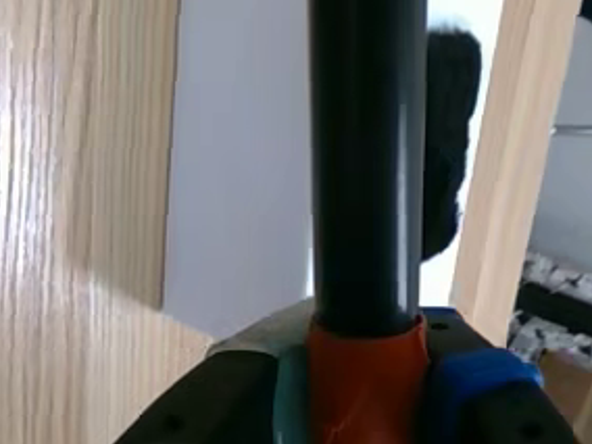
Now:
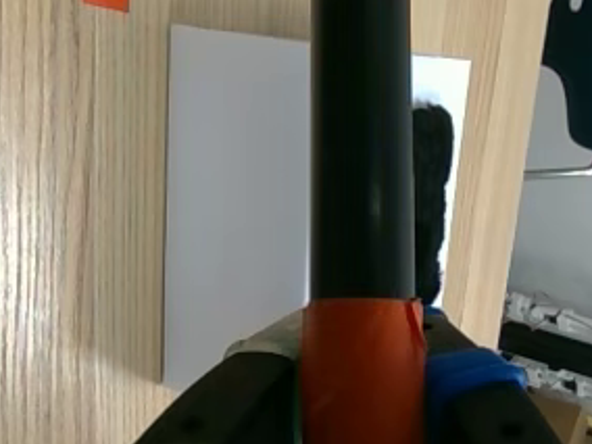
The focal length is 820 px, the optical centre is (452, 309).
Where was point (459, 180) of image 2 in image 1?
[486, 123]
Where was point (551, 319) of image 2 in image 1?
[572, 283]
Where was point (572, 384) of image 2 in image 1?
[588, 349]
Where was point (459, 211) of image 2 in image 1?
[484, 156]
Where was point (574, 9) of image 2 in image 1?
out of view
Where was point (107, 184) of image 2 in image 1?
[109, 93]
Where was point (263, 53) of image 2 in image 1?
out of view
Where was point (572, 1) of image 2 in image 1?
out of view
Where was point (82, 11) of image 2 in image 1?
out of view
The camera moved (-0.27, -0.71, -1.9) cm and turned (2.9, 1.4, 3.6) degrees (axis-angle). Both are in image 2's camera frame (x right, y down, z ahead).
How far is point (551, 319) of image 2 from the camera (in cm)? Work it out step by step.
Same point in image 1: (572, 283)
Lens distortion: small
Without the rotation = (572, 283) rotated by (-2.9, -1.4, -3.6) degrees = (551, 318)
Disparity in y = 318 - 319 = -1 px, too small to triangulate
Estimated depth: about 195.2 cm
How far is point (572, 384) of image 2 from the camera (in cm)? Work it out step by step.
Same point in image 1: (588, 349)
Lens distortion: small
Without the rotation = (588, 349) rotated by (-2.9, -1.4, -3.6) degrees = (571, 382)
Disparity in y = 382 - 384 = -2 px, too small to triangulate
Estimated depth: about 212.1 cm
